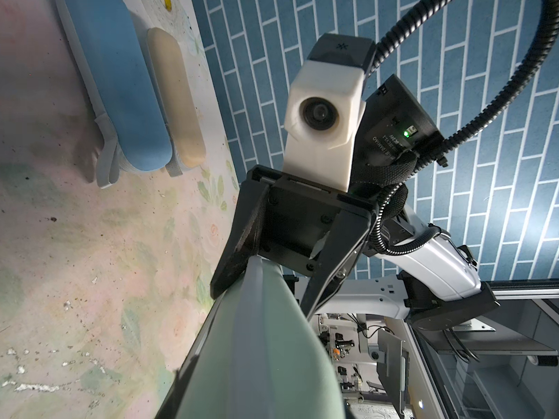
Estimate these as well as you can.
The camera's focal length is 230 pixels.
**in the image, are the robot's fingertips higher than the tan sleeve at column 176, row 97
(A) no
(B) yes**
(A) no

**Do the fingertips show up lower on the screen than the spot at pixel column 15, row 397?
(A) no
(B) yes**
(A) no

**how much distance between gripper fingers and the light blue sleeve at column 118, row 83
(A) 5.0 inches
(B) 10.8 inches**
(B) 10.8 inches

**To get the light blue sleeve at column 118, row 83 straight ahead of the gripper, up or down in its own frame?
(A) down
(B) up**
(B) up

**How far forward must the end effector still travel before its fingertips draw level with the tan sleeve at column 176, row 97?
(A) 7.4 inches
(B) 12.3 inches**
(B) 12.3 inches

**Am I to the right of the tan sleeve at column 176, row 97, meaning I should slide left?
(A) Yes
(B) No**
(A) Yes

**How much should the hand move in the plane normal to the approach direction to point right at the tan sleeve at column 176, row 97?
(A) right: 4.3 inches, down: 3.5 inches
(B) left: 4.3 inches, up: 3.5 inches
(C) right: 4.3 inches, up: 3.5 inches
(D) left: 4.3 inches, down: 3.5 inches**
(B) left: 4.3 inches, up: 3.5 inches

